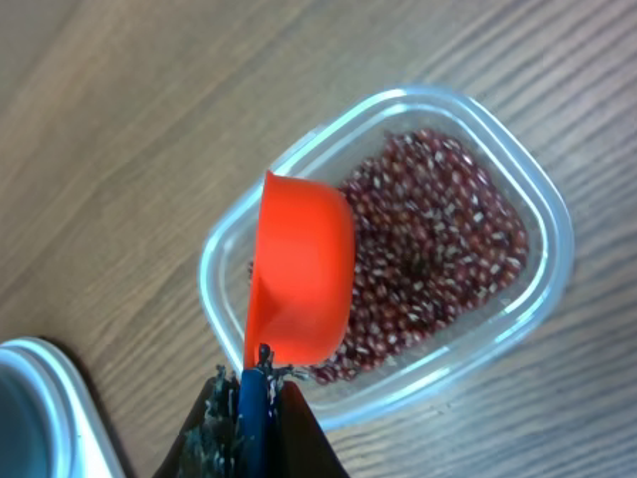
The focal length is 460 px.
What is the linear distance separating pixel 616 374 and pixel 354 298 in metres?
0.13

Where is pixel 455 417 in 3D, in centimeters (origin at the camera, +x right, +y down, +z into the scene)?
(7.3, 9.6, 25.9)

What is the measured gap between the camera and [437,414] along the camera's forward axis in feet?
0.86

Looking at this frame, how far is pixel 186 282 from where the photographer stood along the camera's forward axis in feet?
1.08

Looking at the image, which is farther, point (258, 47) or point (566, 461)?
point (258, 47)

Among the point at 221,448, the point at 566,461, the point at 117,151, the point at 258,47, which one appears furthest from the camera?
the point at 117,151

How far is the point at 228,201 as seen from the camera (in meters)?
0.32

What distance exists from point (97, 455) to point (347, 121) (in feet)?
1.00

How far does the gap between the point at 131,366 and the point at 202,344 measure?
0.237 feet

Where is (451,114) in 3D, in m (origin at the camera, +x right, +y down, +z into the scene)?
(0.055, -0.052, 0.199)

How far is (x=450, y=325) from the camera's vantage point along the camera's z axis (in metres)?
0.24

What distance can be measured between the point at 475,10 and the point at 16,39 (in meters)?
0.37

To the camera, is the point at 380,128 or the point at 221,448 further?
the point at 380,128

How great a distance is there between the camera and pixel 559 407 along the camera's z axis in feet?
0.79

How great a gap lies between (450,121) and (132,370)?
29.0 cm

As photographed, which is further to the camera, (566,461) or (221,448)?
(566,461)

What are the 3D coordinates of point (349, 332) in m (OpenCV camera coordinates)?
(0.015, 0.049, 0.246)

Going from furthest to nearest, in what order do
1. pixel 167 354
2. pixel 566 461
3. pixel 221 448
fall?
pixel 167 354 > pixel 566 461 > pixel 221 448

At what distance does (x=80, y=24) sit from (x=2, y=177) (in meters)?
0.17

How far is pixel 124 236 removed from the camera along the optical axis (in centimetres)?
35.2

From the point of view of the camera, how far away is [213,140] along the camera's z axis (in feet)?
1.05

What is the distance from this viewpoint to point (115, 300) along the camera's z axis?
355 mm

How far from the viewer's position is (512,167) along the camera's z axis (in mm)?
186
